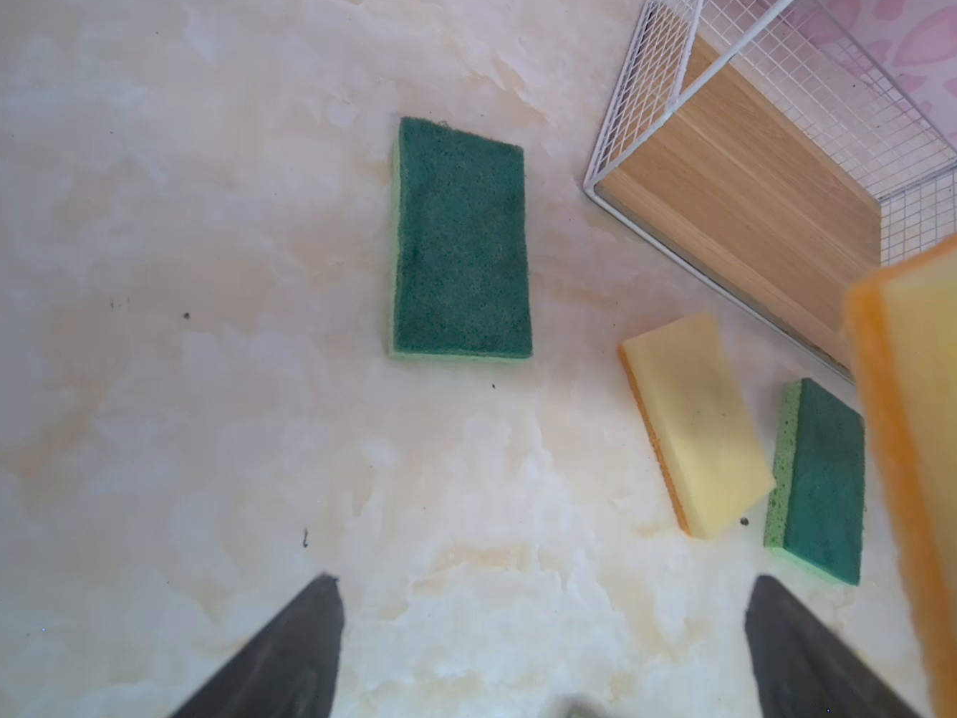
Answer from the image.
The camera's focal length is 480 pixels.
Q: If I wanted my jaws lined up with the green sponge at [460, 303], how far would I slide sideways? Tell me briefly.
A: Probably 1.4 inches to the left.
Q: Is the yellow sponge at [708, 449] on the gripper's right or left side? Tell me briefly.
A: Easy: right.
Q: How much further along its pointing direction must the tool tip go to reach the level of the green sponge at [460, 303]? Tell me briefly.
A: 6.1 inches along the approach axis.
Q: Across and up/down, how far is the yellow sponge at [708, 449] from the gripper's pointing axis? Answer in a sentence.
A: It's 4.1 inches to the right and 4.0 inches down in the gripper's frame.
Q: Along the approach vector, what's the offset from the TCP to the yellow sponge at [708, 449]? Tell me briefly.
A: Roughly 6.4 inches ahead of the tips.
